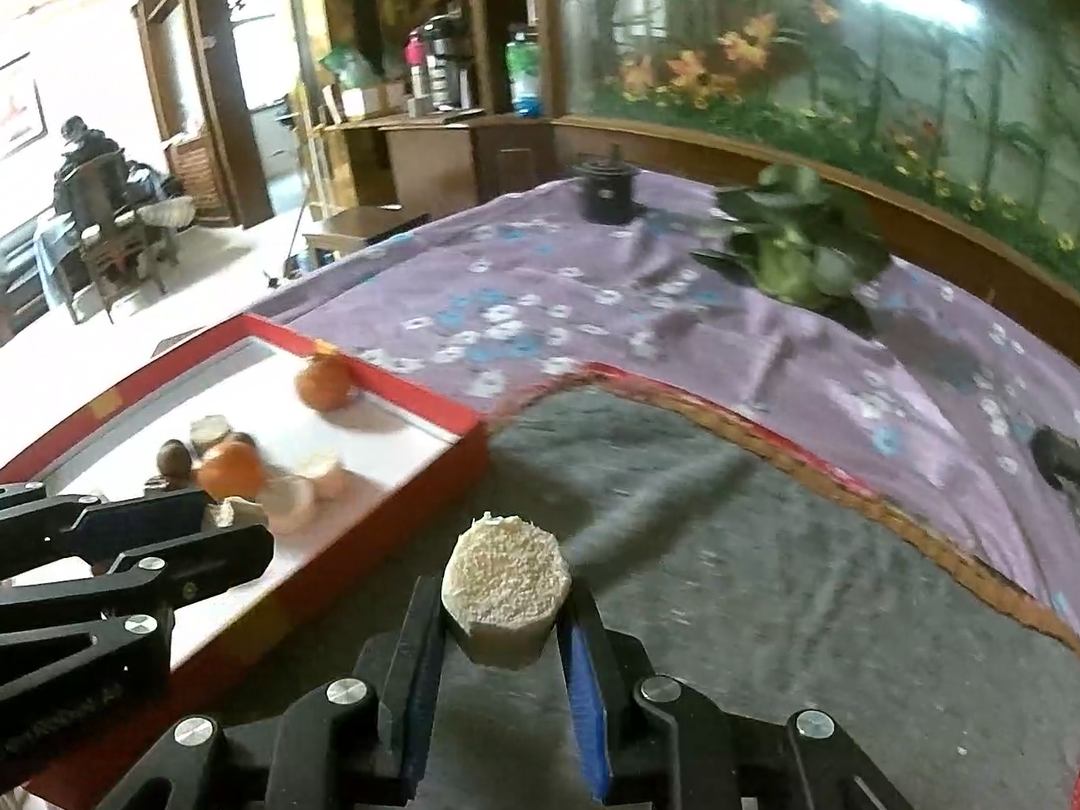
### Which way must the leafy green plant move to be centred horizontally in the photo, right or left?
left

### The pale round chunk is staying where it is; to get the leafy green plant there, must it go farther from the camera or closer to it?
closer

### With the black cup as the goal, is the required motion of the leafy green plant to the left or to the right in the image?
left

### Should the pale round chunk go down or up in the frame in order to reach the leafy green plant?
up

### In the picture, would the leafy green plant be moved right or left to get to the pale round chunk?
left

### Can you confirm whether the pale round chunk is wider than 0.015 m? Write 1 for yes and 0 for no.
1

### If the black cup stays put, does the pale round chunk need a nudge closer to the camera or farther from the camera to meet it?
farther

